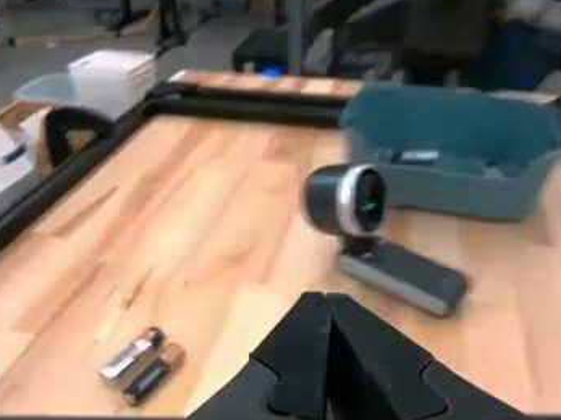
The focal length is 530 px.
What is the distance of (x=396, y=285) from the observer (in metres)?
0.405

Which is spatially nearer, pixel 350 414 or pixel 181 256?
pixel 350 414

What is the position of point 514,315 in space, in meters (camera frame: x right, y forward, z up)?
(0.179, 0.396, -0.081)

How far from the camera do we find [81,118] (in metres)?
0.640

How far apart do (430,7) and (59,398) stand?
0.327 meters

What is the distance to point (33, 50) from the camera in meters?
3.913

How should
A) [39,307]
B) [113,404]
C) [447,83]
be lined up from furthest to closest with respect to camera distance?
[447,83] → [39,307] → [113,404]

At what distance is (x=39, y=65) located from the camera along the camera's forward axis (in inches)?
141.85

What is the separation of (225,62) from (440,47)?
3.492 metres

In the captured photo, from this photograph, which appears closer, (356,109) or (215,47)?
(356,109)

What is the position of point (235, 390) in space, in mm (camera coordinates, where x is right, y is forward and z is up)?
(-6, 65, -23)

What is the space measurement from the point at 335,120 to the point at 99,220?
331 millimetres

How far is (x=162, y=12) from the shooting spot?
4057 mm

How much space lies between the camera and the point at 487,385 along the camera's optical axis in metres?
0.341

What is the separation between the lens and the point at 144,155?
63.5 centimetres

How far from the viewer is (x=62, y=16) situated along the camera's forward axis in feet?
15.018

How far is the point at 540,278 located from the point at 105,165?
472mm

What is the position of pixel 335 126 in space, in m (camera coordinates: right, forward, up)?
(0.072, 0.696, 0.109)

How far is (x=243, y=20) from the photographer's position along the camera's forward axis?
4.693m

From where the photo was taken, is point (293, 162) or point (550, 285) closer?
point (550, 285)

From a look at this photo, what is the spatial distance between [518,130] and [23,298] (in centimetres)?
51.2

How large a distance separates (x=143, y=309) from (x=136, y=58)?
269.9 centimetres

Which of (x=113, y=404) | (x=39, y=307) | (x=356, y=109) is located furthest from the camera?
(x=356, y=109)
